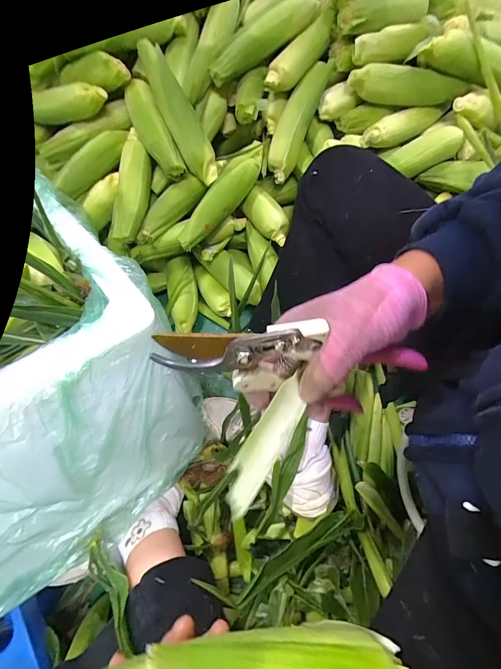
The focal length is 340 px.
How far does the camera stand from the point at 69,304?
13.19 inches

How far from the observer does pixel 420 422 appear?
1.064 ft

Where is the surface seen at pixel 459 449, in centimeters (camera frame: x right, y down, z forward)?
(16.4, 9.0, 27.0)

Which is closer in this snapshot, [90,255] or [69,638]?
[90,255]

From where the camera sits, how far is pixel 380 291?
242 millimetres

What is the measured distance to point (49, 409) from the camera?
0.933 ft

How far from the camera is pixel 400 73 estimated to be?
0.55m

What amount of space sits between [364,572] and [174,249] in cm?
60.9

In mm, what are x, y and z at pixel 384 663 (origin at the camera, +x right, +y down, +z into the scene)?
(91, 223, 233)

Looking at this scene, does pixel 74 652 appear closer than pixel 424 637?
No

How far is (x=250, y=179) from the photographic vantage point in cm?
64.4

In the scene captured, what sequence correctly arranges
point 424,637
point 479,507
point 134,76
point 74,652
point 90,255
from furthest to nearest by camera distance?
1. point 134,76
2. point 74,652
3. point 90,255
4. point 424,637
5. point 479,507

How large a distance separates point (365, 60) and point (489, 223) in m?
0.53

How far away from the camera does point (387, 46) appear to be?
0.58m

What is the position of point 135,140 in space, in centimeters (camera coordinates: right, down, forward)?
(-21.1, -35.6, 63.2)

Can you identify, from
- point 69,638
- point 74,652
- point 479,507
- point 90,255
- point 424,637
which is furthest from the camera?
point 69,638

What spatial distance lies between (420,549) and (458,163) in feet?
2.01

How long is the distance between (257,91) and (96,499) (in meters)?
0.68

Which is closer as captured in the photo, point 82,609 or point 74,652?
point 74,652

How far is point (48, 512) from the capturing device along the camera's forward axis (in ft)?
1.19

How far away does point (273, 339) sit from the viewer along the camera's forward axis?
23.1cm

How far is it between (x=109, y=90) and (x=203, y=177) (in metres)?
0.25

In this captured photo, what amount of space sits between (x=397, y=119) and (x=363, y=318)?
541 mm
